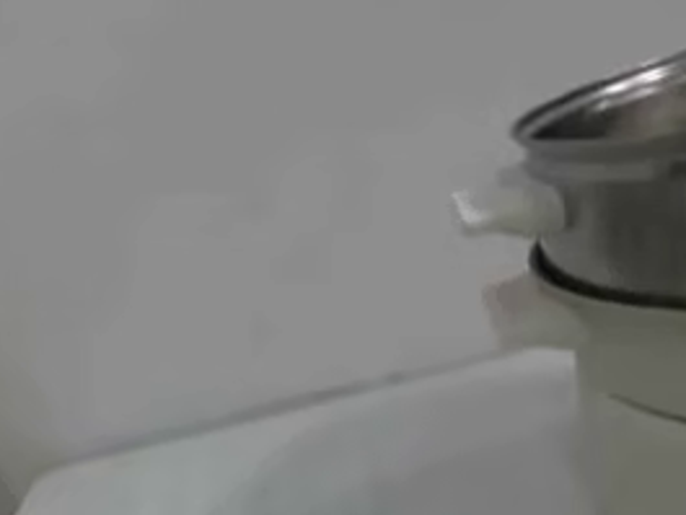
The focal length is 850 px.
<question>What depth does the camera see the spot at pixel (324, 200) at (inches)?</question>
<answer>Around 28.9 in.</answer>
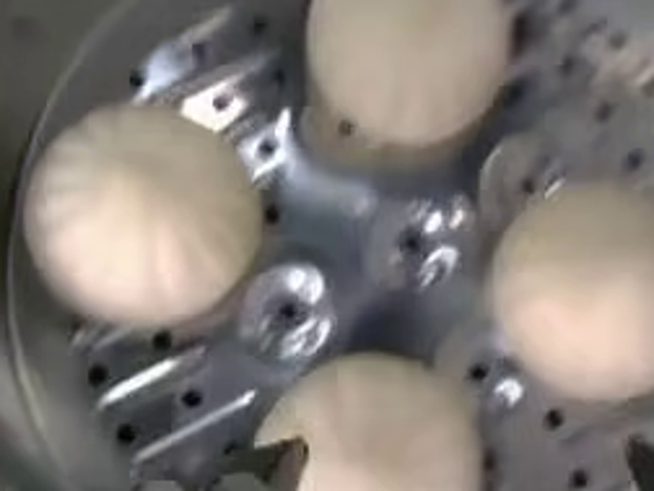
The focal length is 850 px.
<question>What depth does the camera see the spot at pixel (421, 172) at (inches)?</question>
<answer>Around 12.7 in.</answer>
